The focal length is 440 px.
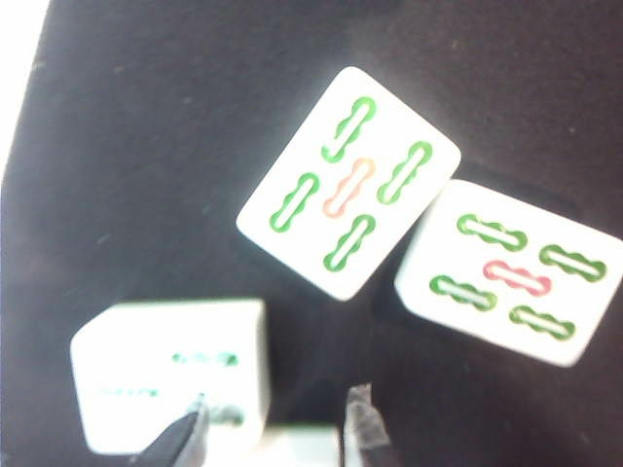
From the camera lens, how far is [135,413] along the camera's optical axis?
0.354ft

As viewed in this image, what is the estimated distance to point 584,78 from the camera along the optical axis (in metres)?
0.116

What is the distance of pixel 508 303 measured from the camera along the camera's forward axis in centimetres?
10.6

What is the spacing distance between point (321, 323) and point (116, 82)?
8.8cm

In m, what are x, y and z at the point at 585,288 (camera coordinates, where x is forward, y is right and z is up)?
(0.107, 0.064, -0.013)

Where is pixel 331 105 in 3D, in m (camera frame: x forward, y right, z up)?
(0.100, 0.003, 0.029)

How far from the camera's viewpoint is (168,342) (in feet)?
0.344

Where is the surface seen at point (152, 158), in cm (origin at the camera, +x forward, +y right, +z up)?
(12.3, -4.7, 2.1)

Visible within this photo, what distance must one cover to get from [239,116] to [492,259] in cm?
7.5

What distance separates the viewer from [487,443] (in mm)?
138

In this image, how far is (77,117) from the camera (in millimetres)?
122

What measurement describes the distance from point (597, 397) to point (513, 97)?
0.305 ft

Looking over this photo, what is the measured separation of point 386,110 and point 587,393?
0.348 feet

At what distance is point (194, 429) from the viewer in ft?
0.275

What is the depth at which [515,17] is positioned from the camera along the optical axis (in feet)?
0.372

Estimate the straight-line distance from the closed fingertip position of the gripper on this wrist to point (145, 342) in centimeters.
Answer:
3.6

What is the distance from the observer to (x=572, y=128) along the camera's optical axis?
0.119m

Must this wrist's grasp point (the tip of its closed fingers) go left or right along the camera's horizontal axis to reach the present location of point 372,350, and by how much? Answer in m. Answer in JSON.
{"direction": "right", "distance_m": 0.025}

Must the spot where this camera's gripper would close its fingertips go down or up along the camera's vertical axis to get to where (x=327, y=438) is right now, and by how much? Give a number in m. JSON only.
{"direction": "down", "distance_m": 0.020}

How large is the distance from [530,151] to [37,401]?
0.166m

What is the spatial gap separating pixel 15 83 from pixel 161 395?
0.094 meters

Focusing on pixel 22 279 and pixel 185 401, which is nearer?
pixel 185 401

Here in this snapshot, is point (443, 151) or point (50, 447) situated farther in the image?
point (50, 447)

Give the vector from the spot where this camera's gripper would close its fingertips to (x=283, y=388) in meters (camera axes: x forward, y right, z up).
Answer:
(0.041, -0.002, -0.010)
